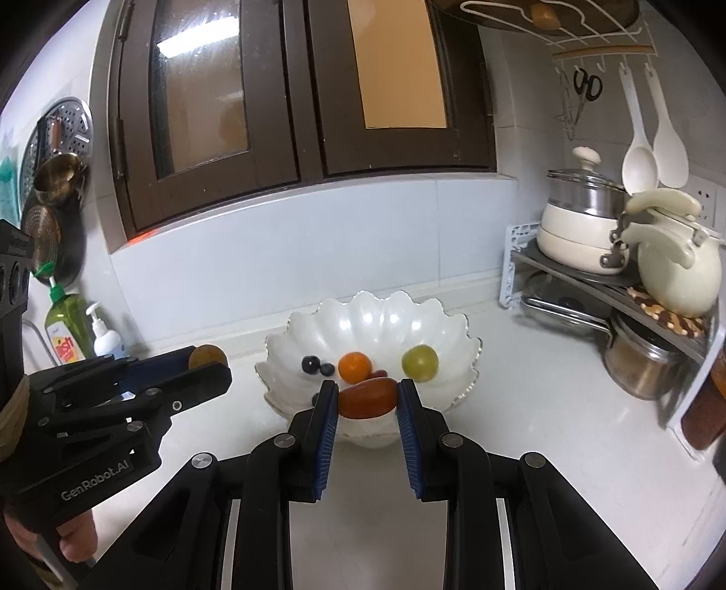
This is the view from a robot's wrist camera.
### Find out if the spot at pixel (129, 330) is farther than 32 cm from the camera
Yep

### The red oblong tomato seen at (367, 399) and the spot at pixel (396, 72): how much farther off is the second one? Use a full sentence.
Depth-wise, the spot at pixel (396, 72) exceeds the red oblong tomato seen at (367, 399) by 26.0 cm.

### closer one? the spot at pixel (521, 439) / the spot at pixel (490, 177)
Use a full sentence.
Between the spot at pixel (521, 439) and the spot at pixel (490, 177), the lens is nearest to the spot at pixel (521, 439).

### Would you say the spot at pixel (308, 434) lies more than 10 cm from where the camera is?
Nope

